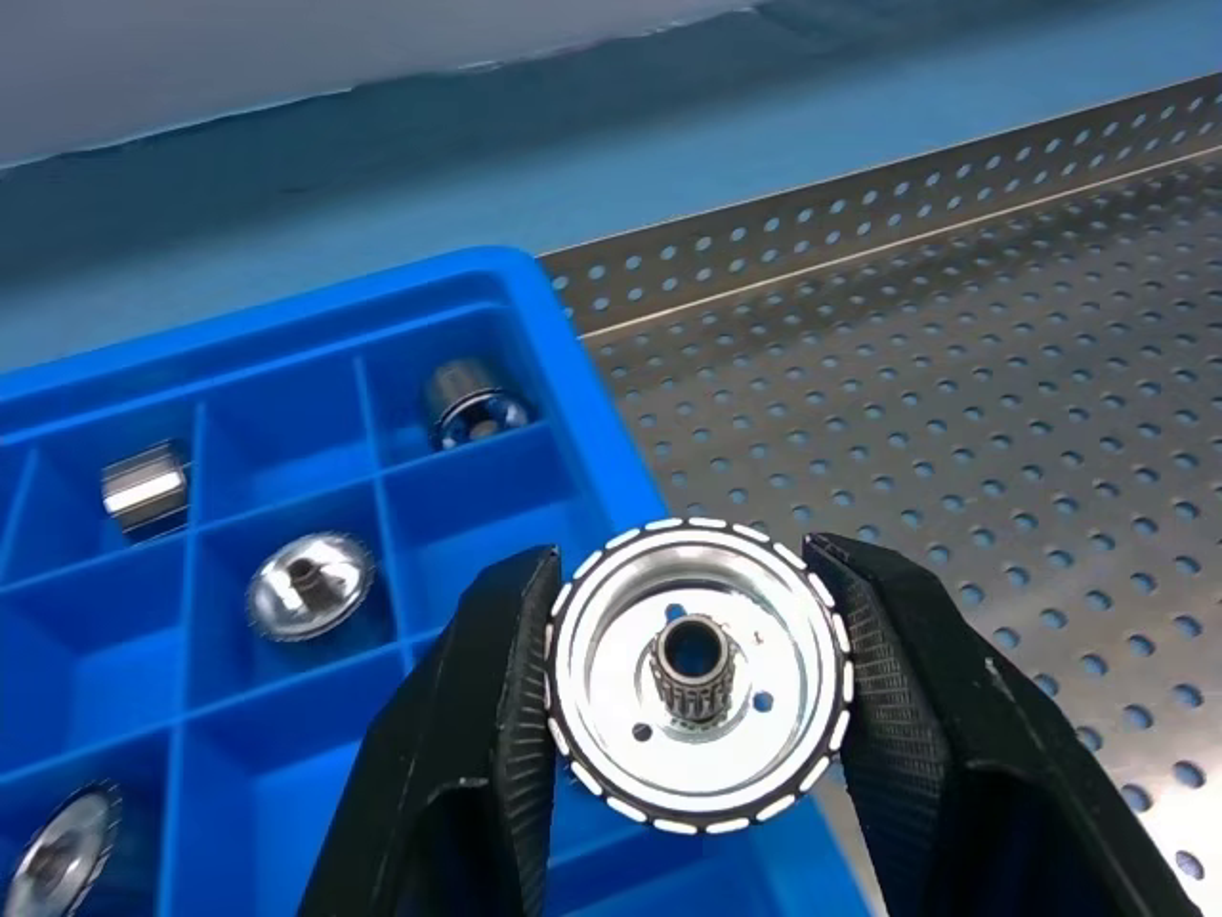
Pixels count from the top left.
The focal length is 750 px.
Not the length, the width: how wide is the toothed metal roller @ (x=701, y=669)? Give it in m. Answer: 0.03 m
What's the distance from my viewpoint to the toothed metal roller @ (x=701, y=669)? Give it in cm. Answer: It's roughly 8 cm from the lens.
